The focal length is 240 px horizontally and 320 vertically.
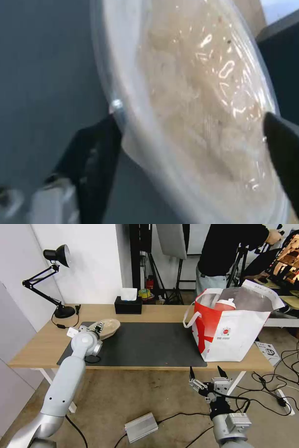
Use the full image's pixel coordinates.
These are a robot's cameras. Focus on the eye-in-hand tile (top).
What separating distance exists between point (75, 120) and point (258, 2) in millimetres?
456

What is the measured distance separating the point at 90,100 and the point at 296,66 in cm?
32.4

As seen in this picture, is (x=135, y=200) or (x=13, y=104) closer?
(x=13, y=104)

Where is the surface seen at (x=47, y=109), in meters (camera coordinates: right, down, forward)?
(-0.058, -0.001, 0.145)

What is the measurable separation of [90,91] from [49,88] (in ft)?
0.088

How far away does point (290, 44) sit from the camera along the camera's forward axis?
1.125 ft

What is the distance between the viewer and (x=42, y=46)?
5.90 inches

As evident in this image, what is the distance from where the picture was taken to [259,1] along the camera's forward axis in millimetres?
478

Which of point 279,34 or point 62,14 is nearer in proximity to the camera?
point 62,14

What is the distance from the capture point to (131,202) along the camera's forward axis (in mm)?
172

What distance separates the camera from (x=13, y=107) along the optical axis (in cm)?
13.3

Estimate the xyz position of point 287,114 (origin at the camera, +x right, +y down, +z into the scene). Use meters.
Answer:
(0.231, 0.003, 0.372)

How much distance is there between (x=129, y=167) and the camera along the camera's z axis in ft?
0.580

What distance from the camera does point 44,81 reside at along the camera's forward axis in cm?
14.7

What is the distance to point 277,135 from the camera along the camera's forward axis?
123 mm

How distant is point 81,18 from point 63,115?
0.180 ft

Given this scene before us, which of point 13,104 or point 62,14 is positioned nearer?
point 13,104
